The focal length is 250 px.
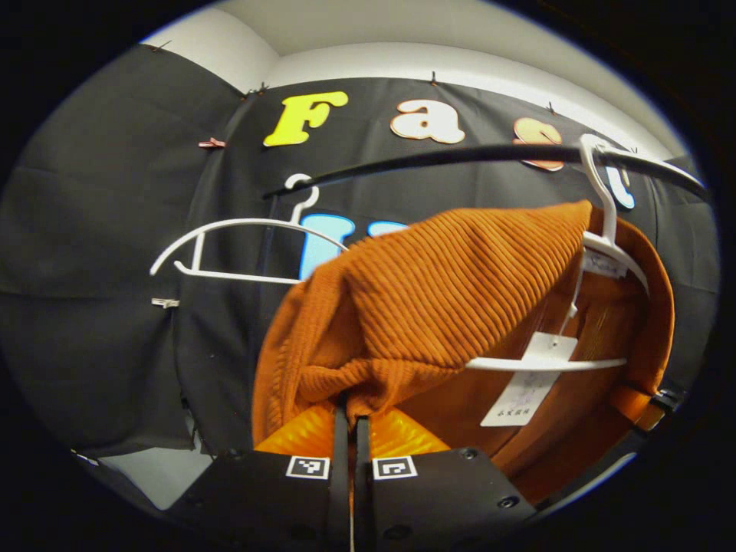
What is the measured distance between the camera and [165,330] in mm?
690

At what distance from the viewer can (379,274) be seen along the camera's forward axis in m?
0.105

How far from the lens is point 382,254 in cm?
11.0

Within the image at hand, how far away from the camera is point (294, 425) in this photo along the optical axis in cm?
8.9

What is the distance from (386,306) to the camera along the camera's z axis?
0.331 ft

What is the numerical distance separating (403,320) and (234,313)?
0.828 m

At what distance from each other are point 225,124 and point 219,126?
4.2cm

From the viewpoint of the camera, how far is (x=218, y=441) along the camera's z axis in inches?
27.94

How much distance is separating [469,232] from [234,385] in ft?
3.270

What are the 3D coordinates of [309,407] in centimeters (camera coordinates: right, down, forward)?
(-3.0, 7.8, 10.8)

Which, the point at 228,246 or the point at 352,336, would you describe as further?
the point at 228,246

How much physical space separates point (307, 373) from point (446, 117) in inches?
35.42

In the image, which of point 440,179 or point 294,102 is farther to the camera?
point 294,102

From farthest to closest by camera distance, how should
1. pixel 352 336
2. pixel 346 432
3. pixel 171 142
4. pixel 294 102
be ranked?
pixel 294 102, pixel 171 142, pixel 352 336, pixel 346 432

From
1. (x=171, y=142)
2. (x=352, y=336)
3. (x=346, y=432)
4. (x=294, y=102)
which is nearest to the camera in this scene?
(x=346, y=432)

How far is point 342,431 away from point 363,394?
0.024 m

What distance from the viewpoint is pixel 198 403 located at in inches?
28.39

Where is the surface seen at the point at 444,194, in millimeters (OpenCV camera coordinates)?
(219, -262, 639)

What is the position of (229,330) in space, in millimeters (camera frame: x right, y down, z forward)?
(-494, 220, 760)

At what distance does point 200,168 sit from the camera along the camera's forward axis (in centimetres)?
76.2

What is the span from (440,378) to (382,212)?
62.7cm

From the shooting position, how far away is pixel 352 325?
4.50 inches

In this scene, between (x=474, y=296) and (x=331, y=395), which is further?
(x=331, y=395)
